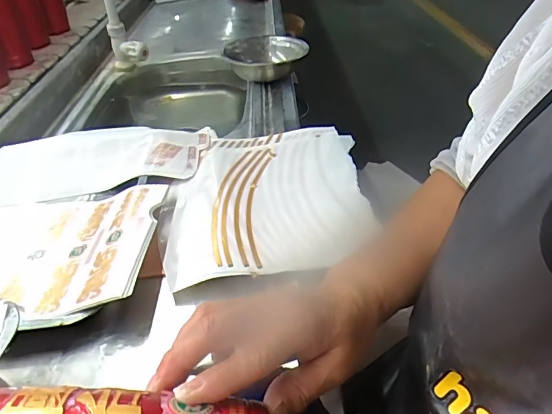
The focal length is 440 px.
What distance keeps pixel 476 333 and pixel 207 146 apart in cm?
49.3

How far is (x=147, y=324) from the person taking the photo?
0.408 m

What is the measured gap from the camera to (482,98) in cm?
29.0

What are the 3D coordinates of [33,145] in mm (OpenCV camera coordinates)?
(-370, -94, 674)

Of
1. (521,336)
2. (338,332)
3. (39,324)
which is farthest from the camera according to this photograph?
(39,324)

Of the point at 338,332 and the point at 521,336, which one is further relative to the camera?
the point at 338,332

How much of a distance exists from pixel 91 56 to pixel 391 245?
1042mm

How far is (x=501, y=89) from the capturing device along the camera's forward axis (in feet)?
0.907

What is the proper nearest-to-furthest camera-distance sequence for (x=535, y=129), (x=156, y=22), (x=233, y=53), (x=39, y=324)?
(x=535, y=129) < (x=39, y=324) < (x=233, y=53) < (x=156, y=22)

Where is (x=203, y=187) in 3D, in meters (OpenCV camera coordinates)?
(-0.090, -0.024, 0.545)

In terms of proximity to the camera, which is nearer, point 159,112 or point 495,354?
point 495,354

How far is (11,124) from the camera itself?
0.787 metres

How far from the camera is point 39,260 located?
0.479 metres

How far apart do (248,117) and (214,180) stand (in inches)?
8.23

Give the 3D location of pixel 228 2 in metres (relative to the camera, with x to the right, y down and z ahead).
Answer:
(-0.171, -0.742, 1.603)

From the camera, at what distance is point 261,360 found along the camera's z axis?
0.780 ft

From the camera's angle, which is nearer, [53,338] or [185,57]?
[53,338]

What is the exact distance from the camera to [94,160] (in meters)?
0.640

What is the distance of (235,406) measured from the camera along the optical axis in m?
0.223

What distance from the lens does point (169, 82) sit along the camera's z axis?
1.030 metres

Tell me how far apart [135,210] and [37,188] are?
0.189m

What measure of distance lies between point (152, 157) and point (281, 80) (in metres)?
0.324

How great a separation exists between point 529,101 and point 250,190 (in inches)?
13.47
